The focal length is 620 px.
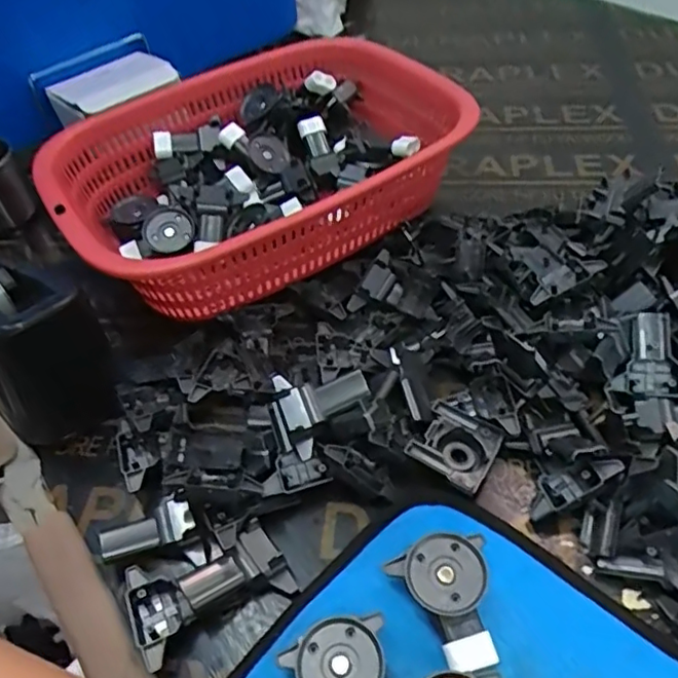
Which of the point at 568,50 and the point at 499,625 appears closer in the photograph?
the point at 499,625

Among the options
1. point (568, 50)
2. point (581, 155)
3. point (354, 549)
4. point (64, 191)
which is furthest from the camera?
point (568, 50)

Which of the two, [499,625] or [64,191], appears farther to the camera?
[64,191]

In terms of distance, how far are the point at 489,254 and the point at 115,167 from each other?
0.363 meters

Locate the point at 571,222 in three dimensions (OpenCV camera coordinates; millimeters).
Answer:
(198, -99, 527)

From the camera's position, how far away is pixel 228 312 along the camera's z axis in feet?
1.584

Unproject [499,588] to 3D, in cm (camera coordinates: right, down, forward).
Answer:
(8.7, 13.5, 33.7)

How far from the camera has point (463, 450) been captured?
15.79 inches

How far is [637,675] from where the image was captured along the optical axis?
0.310 meters

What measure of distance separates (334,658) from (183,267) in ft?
0.842

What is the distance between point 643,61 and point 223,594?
725 mm

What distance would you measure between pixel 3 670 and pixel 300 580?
0.171 meters

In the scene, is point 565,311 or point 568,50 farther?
point 568,50

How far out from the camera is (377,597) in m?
0.348

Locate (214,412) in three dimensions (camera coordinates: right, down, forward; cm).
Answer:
(-9.0, 5.3, 44.5)

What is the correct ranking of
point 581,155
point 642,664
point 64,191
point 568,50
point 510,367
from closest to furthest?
point 642,664 < point 510,367 < point 64,191 < point 581,155 < point 568,50

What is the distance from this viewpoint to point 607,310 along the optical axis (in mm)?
426

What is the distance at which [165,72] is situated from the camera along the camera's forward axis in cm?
64.7

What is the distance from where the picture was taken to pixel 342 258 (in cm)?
51.6

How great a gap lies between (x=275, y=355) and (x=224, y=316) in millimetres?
57

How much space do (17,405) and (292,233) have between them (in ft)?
1.120

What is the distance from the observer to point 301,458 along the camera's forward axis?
0.388 metres

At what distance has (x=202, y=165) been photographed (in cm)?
57.5
